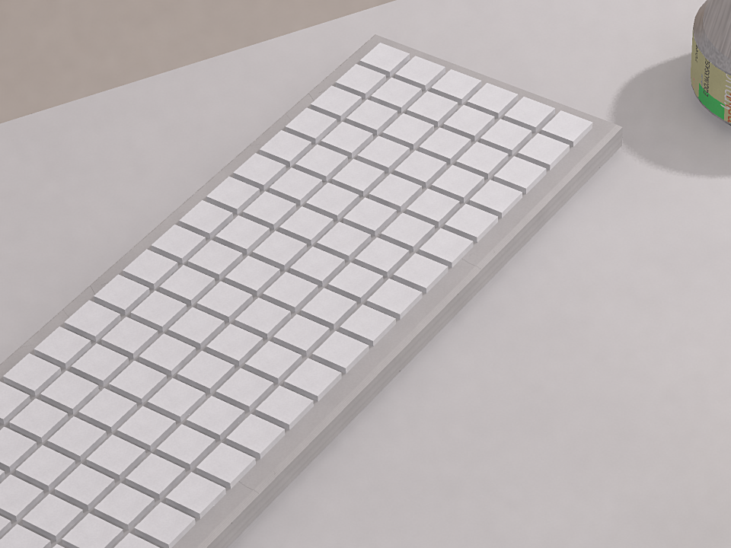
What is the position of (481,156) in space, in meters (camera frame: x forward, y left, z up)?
(1.223, -0.049, 0.050)

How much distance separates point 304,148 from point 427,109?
5.8cm

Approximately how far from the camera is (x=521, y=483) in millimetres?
1095

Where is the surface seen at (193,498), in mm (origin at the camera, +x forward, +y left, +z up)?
(1071, 64, -84)

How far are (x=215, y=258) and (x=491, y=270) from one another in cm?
11.3

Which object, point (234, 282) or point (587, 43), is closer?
point (234, 282)

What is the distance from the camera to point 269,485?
108.3 centimetres

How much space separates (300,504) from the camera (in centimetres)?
109.1

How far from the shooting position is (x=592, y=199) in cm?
122.5

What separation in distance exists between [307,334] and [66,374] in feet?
0.316

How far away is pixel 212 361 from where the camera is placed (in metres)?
1.129

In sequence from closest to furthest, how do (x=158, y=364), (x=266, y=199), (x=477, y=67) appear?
(x=158, y=364) < (x=266, y=199) < (x=477, y=67)

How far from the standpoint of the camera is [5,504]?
107.2cm

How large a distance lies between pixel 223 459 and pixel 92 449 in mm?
52

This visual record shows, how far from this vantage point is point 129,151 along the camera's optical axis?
1.261 m

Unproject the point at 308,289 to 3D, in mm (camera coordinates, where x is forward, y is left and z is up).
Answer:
(1160, 23, -6)

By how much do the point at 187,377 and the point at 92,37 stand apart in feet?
6.105

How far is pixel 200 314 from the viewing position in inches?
45.29

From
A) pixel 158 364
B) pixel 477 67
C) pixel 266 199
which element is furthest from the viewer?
pixel 477 67

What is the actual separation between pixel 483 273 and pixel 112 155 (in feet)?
0.613

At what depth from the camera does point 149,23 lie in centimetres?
296.6

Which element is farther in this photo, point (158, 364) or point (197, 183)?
point (197, 183)
